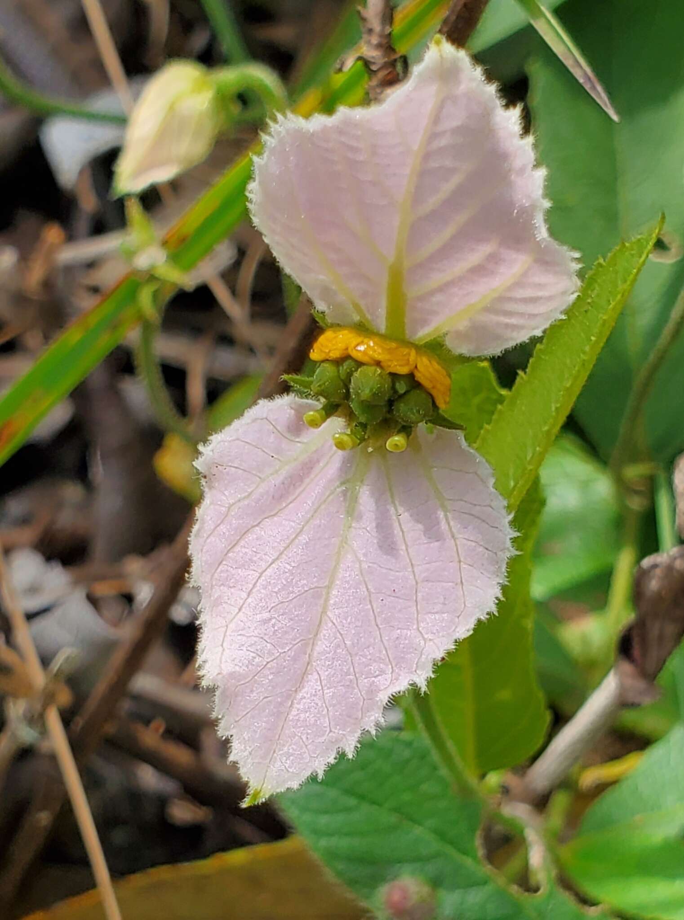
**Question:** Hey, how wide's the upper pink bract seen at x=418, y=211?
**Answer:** My estimate is 3.0 centimeters.

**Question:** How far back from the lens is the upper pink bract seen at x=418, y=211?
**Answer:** It's 11.8 centimeters away.

